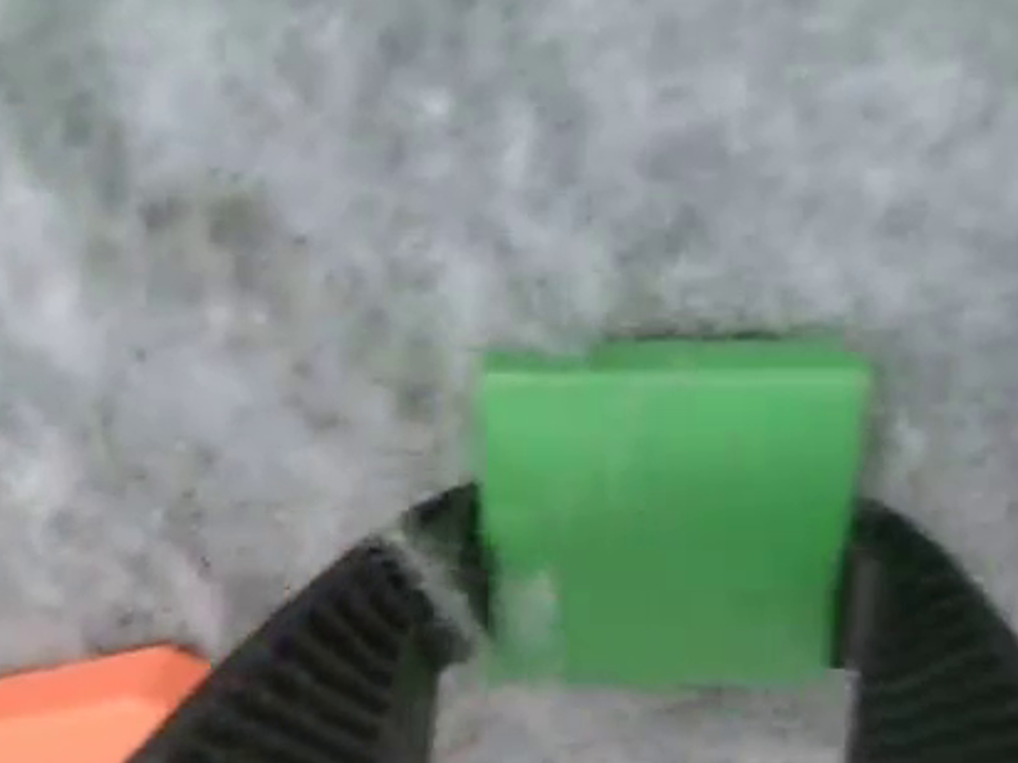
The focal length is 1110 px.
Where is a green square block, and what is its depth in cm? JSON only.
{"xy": [665, 476], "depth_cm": 10.4}
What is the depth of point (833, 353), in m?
0.104
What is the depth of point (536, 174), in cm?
10.1
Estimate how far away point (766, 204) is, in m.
0.103
